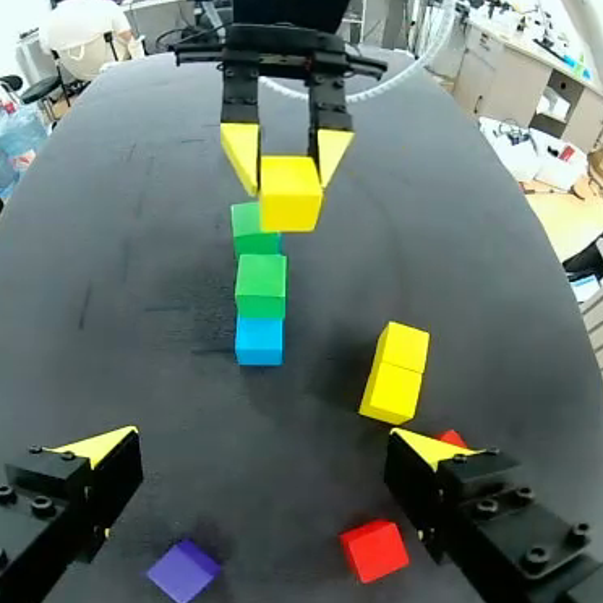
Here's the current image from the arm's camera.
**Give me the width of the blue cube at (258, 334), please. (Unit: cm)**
3.0 cm.

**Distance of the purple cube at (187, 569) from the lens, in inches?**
5.9 in.

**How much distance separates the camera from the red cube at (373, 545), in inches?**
6.1 in.

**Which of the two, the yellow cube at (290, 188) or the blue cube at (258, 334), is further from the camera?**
The blue cube.

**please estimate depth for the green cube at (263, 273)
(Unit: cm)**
20.8 cm.

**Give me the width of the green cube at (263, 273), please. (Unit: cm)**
3.0 cm.

